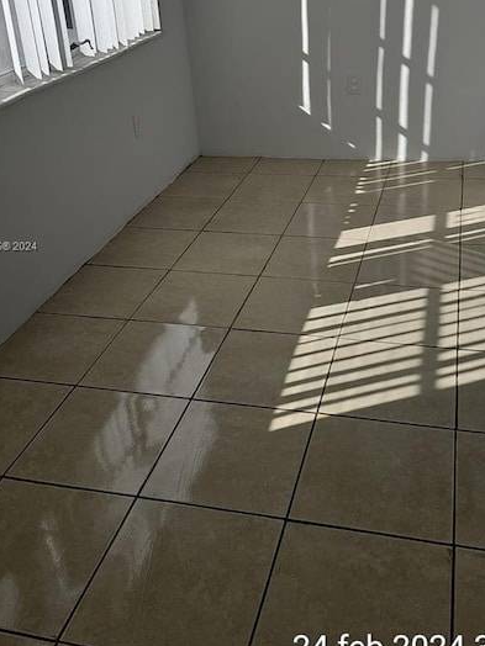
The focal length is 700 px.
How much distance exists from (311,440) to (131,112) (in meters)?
2.12

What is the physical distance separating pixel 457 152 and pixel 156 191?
177cm

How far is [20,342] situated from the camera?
104 inches

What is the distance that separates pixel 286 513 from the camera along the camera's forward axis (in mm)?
1858

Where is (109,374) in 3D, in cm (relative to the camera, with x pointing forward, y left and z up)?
(245, 46, -17)

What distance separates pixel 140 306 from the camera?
283cm

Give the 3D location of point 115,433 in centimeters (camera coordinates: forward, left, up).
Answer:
(218, 38, -33)

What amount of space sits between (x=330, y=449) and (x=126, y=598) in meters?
0.68

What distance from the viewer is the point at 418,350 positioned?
7.98 feet

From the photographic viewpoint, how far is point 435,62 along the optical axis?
12.2 feet

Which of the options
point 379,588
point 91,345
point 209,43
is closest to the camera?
point 379,588

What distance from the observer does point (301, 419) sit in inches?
85.3

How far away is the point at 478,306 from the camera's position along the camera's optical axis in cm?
264

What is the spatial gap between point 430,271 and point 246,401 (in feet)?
3.66

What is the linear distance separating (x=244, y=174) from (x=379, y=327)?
5.96 ft

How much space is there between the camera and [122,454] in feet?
6.88

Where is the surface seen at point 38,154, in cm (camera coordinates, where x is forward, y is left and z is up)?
(274, 81, 67)

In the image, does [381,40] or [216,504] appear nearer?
[216,504]

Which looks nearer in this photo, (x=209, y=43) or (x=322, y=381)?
(x=322, y=381)

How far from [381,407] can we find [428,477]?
0.32 meters

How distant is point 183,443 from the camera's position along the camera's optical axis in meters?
2.12

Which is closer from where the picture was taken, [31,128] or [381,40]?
[31,128]

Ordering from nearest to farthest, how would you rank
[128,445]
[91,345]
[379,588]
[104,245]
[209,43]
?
[379,588], [128,445], [91,345], [104,245], [209,43]
